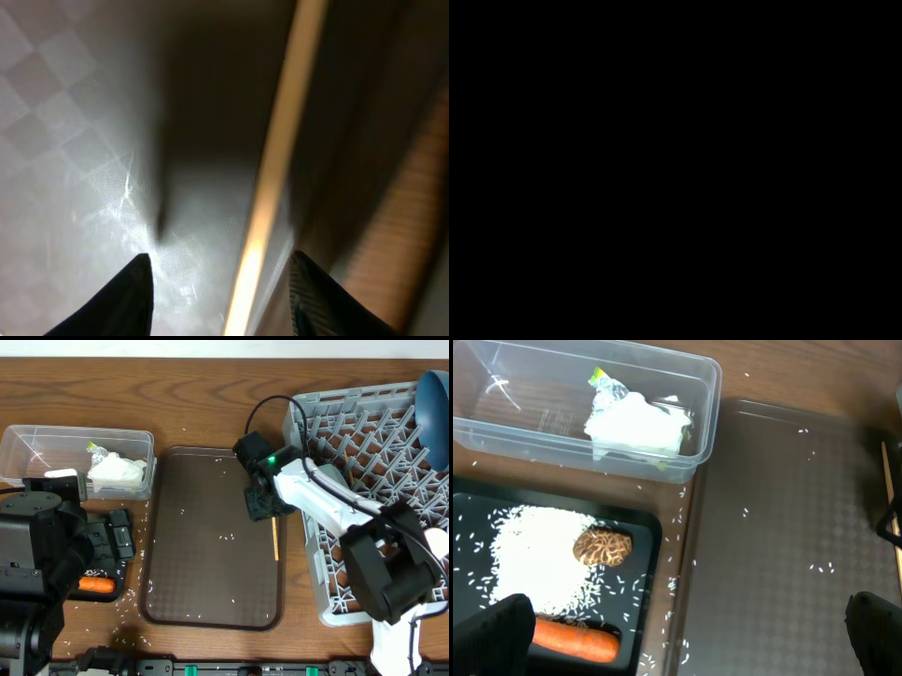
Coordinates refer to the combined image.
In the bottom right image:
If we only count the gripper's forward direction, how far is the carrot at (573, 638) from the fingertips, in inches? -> 6.4 in
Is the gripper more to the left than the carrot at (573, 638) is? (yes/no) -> No
